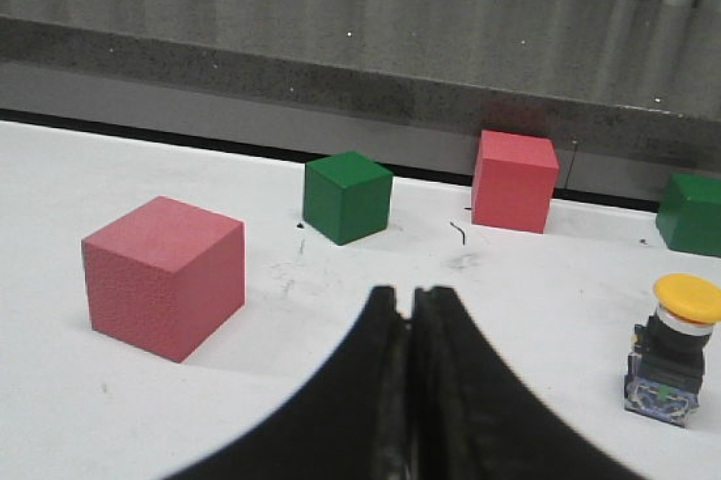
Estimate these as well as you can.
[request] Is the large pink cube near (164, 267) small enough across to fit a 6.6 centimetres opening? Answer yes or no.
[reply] No
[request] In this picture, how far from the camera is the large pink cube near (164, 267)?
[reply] 32.1 centimetres
